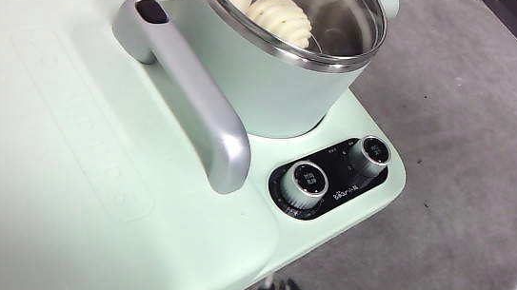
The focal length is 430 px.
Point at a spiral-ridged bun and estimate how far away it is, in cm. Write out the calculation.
Location: (276, 12)
Opposite edges: (256, 1), (311, 34)
Size in the image = √((311 − 256)² + (34 − 1)²) = 64 px
True size ≈ 5.1 cm
Depth = focal length × true size / size in the image = 430 × 5.1 / 64 = 34.3 cm
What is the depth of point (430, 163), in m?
0.524
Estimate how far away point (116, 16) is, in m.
0.298
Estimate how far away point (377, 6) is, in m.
0.358
